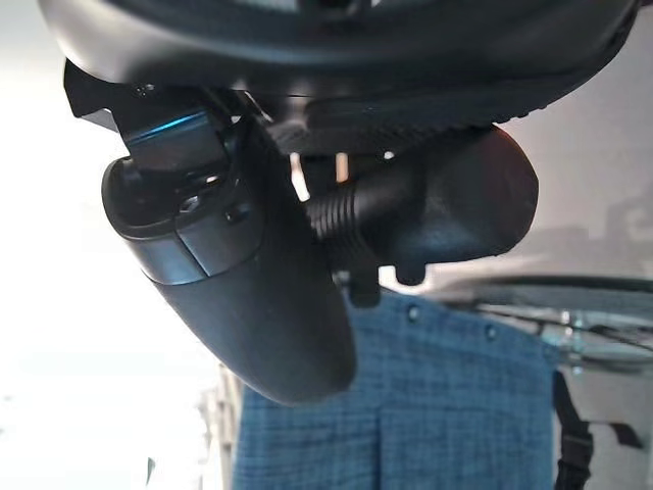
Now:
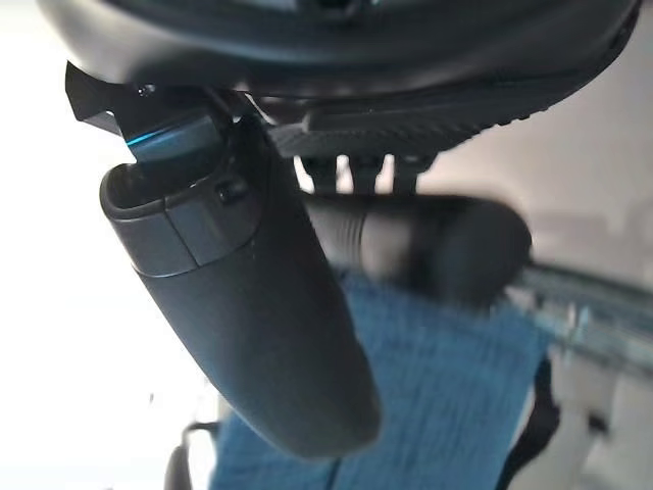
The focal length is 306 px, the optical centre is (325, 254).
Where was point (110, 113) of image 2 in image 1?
on the gripper
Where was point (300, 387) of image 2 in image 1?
moved
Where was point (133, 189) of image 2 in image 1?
on the gripper
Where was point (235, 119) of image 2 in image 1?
on the gripper
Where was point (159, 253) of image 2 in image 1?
on the gripper
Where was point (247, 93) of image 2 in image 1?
on the gripper
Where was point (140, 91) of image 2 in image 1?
on the gripper
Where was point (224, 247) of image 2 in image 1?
on the gripper
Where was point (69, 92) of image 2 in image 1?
on the gripper
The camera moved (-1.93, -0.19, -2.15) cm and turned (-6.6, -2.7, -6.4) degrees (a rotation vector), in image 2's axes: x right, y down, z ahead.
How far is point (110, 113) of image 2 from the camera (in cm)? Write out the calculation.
Same point in image 1: it moves with the camera, so can't triangulate
Estimated depth ≈ 5.2 cm
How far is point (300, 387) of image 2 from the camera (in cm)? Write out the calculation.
Same point in image 1: it moved, so can't triangulate
Estimated depth ≈ 8.2 cm
